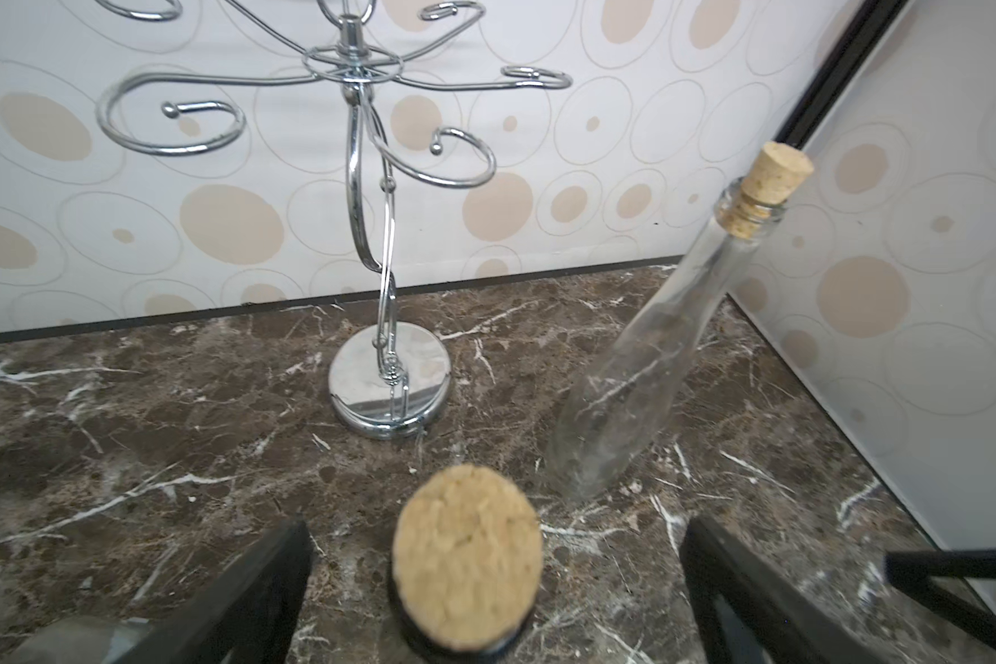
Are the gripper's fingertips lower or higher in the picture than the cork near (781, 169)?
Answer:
Lower
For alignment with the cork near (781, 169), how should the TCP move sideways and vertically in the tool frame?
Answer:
Right 0.122 m, up 0.070 m
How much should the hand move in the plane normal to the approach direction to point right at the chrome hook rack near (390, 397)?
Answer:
Left 0.115 m, down 0.173 m
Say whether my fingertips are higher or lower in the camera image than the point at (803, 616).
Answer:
Higher
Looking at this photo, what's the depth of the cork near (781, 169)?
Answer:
0.160 m
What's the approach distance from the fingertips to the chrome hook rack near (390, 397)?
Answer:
0.282 m
